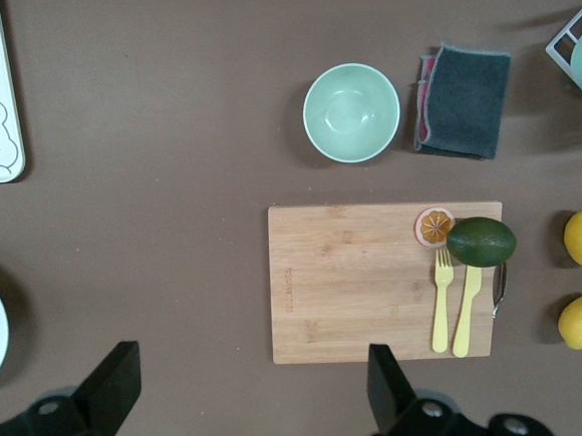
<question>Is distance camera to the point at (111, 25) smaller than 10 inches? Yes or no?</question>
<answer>no</answer>
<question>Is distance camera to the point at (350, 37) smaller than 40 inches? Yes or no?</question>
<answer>yes</answer>
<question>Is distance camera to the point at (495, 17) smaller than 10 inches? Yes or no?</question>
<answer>no</answer>
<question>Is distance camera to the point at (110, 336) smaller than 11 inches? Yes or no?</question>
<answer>no</answer>
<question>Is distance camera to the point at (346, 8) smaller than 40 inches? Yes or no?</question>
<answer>yes</answer>
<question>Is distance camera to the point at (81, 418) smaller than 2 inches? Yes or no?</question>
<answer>no</answer>
